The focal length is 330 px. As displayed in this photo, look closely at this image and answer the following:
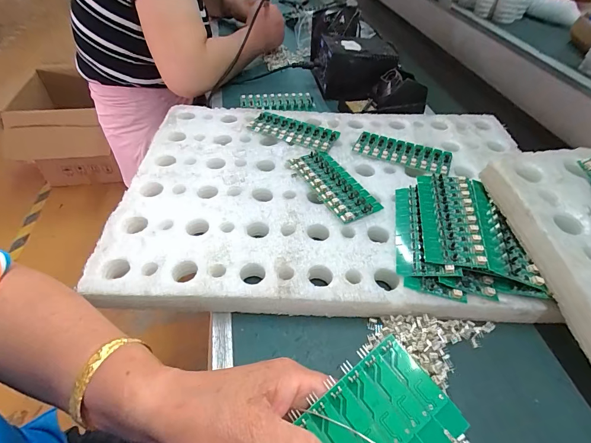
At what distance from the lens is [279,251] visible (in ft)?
1.19

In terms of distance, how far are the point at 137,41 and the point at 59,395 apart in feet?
2.35

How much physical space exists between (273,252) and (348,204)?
120 mm

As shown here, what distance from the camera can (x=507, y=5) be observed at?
1.07 meters

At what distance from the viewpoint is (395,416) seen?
7.63 inches

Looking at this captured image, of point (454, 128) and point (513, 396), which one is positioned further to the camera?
point (454, 128)

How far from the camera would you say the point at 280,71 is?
728 mm

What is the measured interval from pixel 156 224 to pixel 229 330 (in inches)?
5.89

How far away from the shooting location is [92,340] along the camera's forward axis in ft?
0.72

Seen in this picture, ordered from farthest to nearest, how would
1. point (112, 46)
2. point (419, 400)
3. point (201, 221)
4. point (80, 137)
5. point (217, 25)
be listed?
point (80, 137) > point (217, 25) > point (112, 46) > point (201, 221) > point (419, 400)

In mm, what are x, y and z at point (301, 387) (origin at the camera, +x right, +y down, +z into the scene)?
(4, 100, 201)

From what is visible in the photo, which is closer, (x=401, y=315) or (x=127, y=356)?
(x=127, y=356)

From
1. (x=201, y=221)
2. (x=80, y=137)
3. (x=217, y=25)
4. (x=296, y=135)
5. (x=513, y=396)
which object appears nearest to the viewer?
(x=513, y=396)

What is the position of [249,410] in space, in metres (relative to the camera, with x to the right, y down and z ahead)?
(-0.024, 0.100, 0.176)

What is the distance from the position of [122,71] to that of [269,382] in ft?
2.66

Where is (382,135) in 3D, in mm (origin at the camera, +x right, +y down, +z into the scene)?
(139, -137, 530)

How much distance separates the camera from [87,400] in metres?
0.20

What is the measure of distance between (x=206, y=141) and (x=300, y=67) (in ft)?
1.09

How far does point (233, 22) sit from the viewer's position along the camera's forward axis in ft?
3.23

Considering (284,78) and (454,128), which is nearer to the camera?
(454,128)

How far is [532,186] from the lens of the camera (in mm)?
357

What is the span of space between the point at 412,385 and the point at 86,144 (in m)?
1.49

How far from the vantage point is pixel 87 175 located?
158.7 cm
